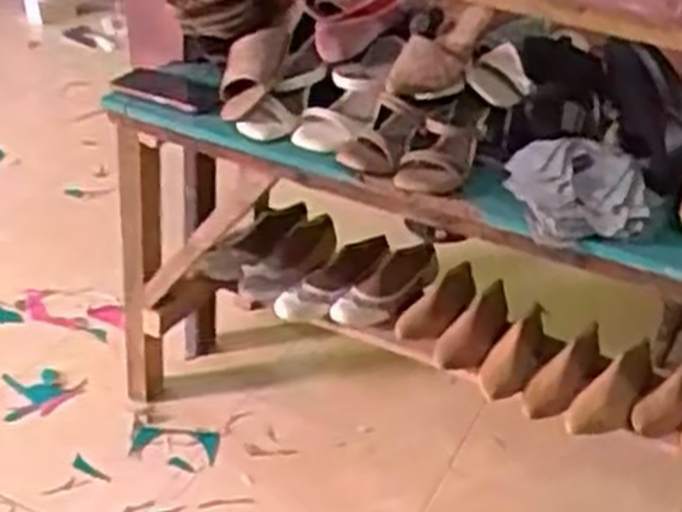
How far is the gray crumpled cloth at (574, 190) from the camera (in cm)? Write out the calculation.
Endpoints: (506, 189), (644, 179)
Actual size ≈ 18.1 cm
Size in the image = √((644 − 506)² + (189 − 179)²) = 138 px
Focal length ≈ 1010 px
Distance = focal length × actual size ÷ size in the image = 1010 × 18.1 ÷ 138 = 132.5 cm
